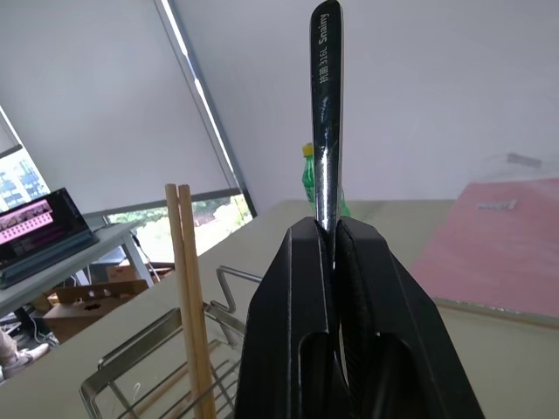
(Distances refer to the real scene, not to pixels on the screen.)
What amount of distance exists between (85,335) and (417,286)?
2.042ft

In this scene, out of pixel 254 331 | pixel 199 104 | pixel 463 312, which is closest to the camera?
pixel 254 331

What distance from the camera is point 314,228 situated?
0.285 feet

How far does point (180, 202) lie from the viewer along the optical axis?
256 millimetres

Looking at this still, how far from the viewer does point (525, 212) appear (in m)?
0.420

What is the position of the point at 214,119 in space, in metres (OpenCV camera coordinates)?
(-0.195, -0.286, 1.098)

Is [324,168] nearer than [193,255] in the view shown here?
Yes

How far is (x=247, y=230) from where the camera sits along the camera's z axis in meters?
0.749

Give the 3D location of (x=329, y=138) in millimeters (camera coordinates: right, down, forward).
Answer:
(15, -20, 97)

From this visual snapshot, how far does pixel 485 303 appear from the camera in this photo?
317 millimetres

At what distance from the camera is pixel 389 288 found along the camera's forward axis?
0.215ft

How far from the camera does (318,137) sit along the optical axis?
0.321 feet

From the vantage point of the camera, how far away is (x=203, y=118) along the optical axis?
1.122 meters

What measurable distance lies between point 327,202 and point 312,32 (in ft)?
0.170

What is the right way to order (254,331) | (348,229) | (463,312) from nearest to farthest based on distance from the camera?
(254,331) < (348,229) < (463,312)

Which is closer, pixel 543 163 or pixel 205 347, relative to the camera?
pixel 205 347

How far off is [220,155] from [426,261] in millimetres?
871

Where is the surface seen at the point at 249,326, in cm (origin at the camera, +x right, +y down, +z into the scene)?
(-0.5, 2.1, 6.2)

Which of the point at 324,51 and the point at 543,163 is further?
the point at 543,163

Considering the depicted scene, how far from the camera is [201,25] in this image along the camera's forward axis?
3.145 ft

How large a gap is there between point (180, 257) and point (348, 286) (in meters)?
0.192

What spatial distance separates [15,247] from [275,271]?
1414 millimetres
